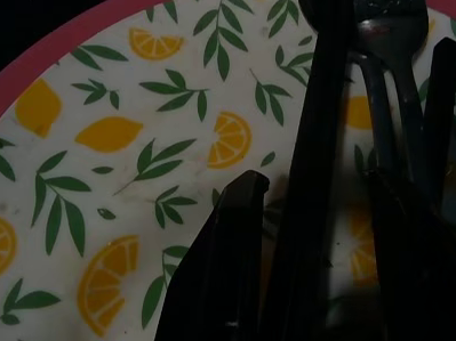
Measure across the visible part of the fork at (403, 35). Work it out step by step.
Physical span ≈ 2.2 cm
Edge pixels: (361, 41), (427, 33)
Span in the image = √((427 − 361)² + (41 − 33)²) = 66 px
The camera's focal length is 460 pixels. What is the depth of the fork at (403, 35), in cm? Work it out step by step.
Depth = focal length × physical span / span in the image = 460 × 2.2 / 66 = 15.3 cm
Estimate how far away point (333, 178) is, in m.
0.135
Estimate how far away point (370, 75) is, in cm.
14.6
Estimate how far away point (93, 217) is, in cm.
13.6
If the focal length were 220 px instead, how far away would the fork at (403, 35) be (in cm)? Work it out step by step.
Depth = focal length × physical span / span in the image = 220 × 2.2 / 66 = 7.3 cm
